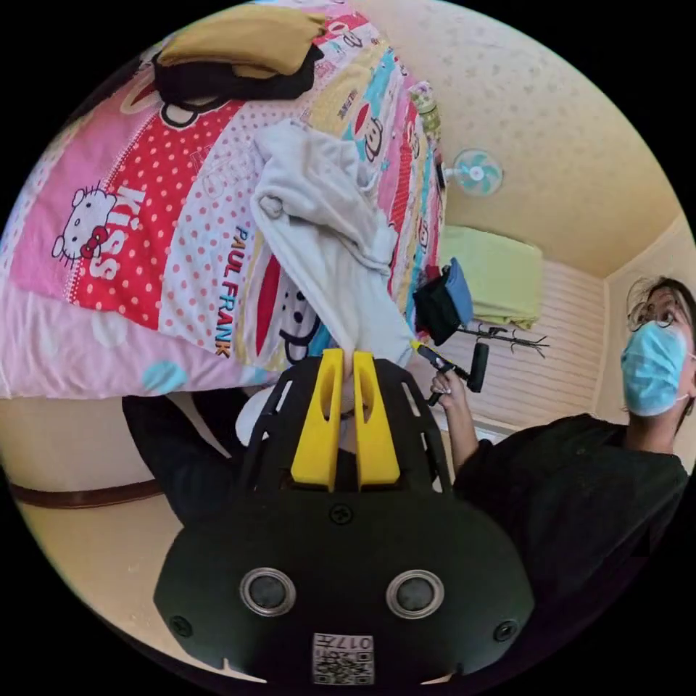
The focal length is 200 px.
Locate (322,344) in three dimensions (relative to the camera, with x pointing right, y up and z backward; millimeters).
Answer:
(-61, 24, -455)

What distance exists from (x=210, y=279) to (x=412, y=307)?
39.00 inches

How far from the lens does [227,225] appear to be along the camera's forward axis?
0.220 metres

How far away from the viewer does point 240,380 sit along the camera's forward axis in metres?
0.317

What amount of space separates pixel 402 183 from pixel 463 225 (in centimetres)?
210.5

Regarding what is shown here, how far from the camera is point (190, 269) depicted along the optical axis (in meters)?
0.195

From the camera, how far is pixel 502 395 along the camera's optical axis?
7.310ft

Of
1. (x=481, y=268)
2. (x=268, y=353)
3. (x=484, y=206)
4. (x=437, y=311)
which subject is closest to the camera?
(x=268, y=353)

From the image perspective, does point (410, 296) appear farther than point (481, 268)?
No

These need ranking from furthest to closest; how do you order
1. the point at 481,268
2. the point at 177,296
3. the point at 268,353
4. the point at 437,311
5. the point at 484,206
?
the point at 481,268
the point at 484,206
the point at 437,311
the point at 268,353
the point at 177,296

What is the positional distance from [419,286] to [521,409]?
240.8cm

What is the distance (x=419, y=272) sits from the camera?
1.051m

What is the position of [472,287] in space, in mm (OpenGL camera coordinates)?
(1470, 807, -2118)

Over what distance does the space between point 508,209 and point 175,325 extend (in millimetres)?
2688

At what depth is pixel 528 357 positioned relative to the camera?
2040 mm

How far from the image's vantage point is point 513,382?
2151 mm

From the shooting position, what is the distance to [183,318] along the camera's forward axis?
0.197m

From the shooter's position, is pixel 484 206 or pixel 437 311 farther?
pixel 484 206

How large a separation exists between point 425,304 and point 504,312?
1887mm

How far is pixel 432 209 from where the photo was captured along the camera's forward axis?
1.098 meters

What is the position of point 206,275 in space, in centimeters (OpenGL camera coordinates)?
(-18.7, 10.5, -21.8)

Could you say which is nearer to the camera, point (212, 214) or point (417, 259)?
point (212, 214)

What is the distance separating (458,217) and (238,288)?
2740 mm
